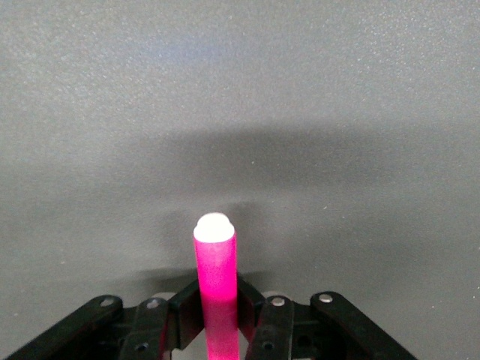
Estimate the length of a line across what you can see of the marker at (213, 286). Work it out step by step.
Actual size ≈ 1.5 cm
Opposite edges: (199, 287), (237, 286)
Size in pixels = √((237 − 199)² + (287 − 286)²) = 38 px
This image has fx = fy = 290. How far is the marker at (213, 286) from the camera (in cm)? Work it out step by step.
Depth = focal length × actual size / size in pixels = 290 × 1.5 / 38 = 11.4 cm
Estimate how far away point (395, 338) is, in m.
0.16
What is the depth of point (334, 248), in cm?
14.6
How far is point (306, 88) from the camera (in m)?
0.13
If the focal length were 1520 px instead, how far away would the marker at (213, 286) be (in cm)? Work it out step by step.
Depth = focal length × actual size / size in pixels = 1520 × 1.5 / 38 = 60.0 cm
